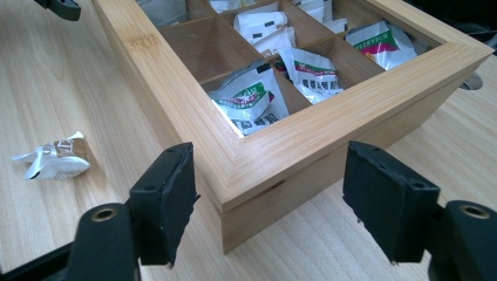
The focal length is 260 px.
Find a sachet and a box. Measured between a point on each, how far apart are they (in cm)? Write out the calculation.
Sachet: at (55, 158), depth ≈ 17.2 cm
Box: at (327, 88), depth ≈ 20.0 cm
Offset across the image ≈ 20.0 cm
Depth offset = 20.0 - 17.2 = 2.8 cm
Distance = √(offset across the image² + depth offset²) = √(20.0² + 2.8²) = 20.2 cm
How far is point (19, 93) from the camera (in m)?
0.246
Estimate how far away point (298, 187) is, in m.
0.162
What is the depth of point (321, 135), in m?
0.135
